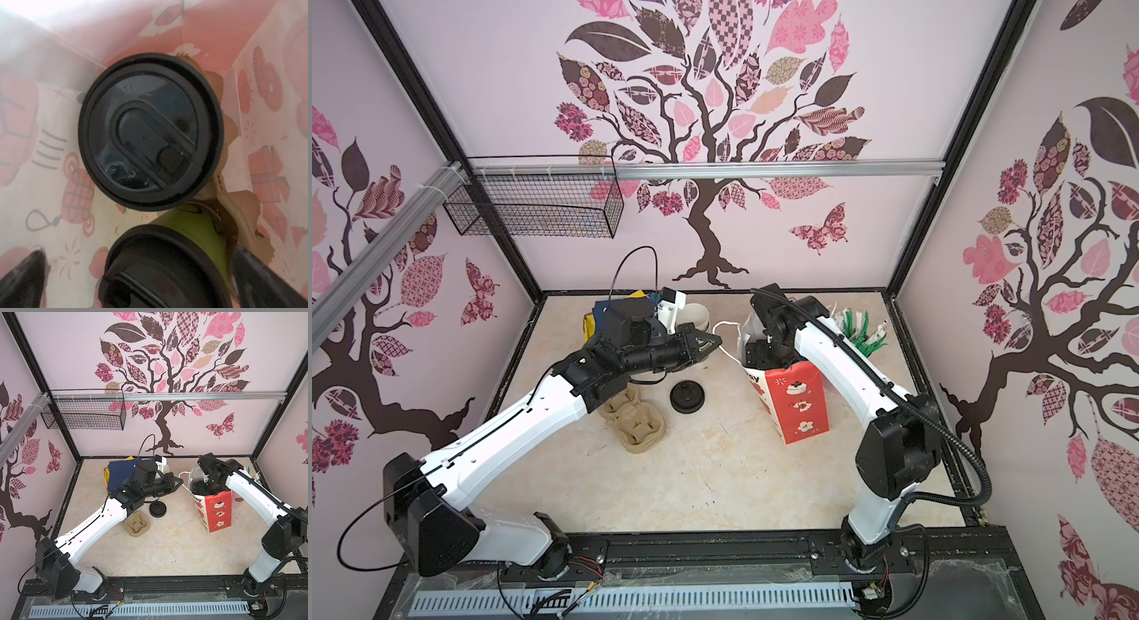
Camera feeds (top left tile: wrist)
The camera sees the point at (241, 271) at a depth of 9.8 cm.
Relative to the camera, the point at (34, 253) sits at a depth of 8.7 cm.
A string stretched from the point at (39, 282) to the point at (279, 287) would measure 9.8 cm.
From the viewpoint of this photo, the point at (39, 282) is 8.7 cm away.
